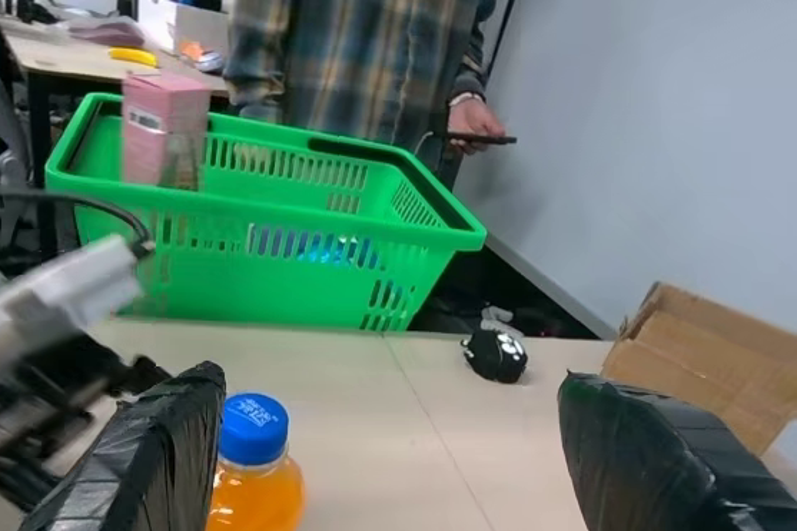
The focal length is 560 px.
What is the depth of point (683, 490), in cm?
6.5
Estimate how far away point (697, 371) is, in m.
0.465
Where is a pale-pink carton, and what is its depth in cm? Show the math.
Position in the image: (163, 129)
Edge pixels: (122, 124), (205, 132)
Size in the image = sqrt((205 - 122)^2 + (132 - 124)^2) = 83 px
True size ≈ 7.5 cm
Distance = focal length * true size / size in the image = 560 * 7.5 / 83 = 50.6 cm
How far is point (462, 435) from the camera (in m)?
0.483
